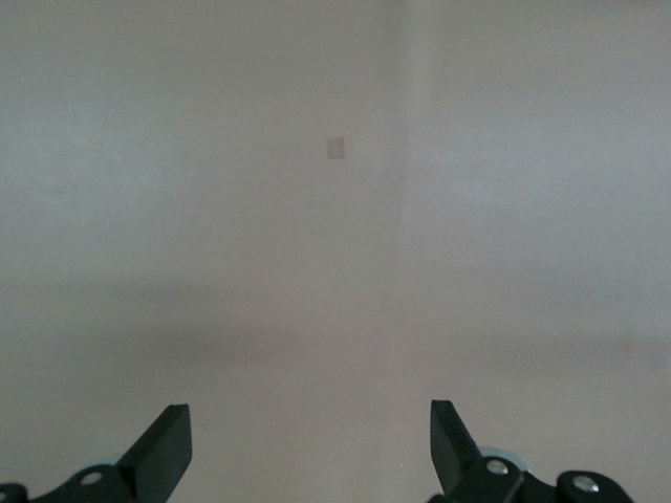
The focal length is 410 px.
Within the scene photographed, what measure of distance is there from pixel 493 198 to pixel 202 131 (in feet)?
1.358

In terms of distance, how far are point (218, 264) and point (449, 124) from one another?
0.376 metres

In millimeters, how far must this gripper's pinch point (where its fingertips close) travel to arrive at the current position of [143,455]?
67

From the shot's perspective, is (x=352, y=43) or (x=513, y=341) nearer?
(x=352, y=43)

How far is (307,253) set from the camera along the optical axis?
1.873 ft

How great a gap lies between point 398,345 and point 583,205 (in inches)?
13.09

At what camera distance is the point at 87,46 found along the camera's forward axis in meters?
0.535

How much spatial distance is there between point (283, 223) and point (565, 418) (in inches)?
20.12

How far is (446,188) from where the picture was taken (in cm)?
57.0

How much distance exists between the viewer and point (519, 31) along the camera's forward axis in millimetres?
554

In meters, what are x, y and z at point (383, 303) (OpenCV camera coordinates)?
(0.063, 0.068, 0.581)

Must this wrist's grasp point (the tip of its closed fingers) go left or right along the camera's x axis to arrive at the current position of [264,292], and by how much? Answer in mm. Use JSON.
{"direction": "left", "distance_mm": 94}

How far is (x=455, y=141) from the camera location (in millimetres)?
565

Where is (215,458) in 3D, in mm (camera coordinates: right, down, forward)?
(-181, 298, 594)

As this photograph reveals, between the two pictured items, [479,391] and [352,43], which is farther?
[479,391]

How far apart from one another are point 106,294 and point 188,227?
0.493 ft

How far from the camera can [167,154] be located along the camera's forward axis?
0.552m

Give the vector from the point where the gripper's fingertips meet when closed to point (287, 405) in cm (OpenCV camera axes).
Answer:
(-6.4, 15.5, 42.6)

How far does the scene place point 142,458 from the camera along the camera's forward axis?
11.4 cm

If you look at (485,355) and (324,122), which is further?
(485,355)

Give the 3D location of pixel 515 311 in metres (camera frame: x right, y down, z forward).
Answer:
(0.257, 0.081, 0.590)

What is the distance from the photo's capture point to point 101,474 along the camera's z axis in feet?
0.345

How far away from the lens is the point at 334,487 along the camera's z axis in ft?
1.983

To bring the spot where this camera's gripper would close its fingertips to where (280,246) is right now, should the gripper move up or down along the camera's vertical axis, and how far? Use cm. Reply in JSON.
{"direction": "up", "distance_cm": 7.5}

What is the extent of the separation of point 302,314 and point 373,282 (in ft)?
0.365
